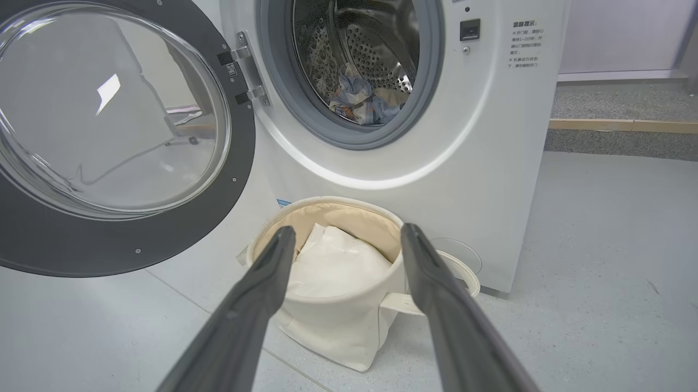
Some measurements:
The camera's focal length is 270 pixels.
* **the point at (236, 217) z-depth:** 1012 mm.
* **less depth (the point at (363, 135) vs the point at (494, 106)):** The point at (494, 106).
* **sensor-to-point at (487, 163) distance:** 382 mm.
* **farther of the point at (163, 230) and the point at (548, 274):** The point at (548, 274).
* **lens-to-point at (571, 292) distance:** 515 mm.
